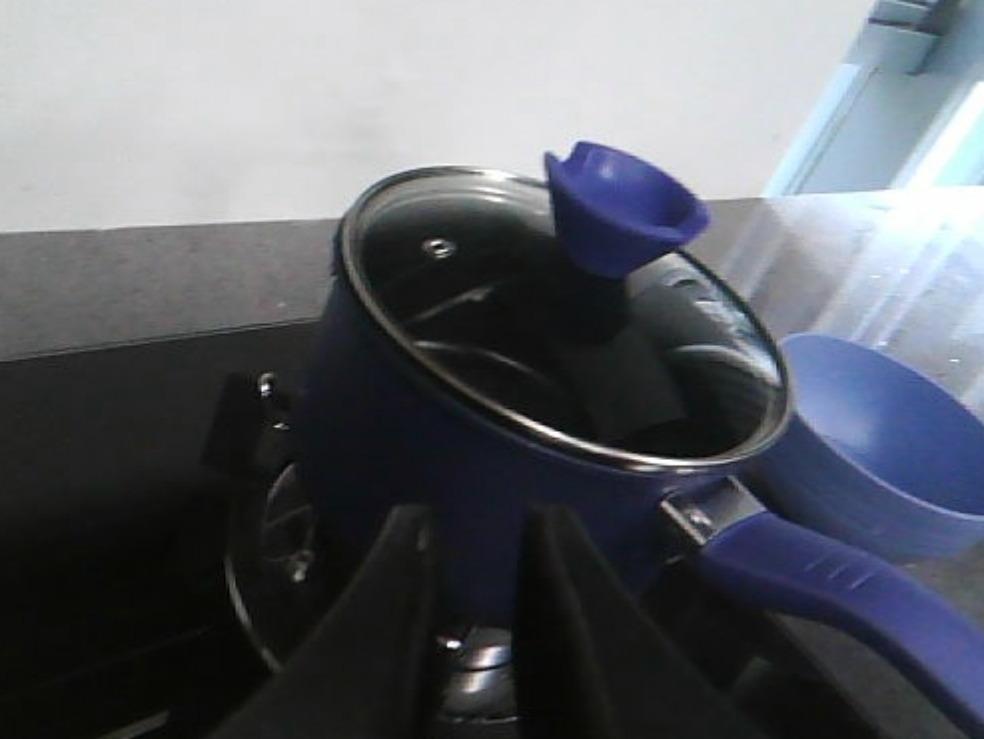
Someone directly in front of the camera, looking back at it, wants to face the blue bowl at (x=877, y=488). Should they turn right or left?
left

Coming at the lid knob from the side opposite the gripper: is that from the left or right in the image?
right

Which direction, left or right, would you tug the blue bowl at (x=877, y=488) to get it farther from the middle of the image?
right

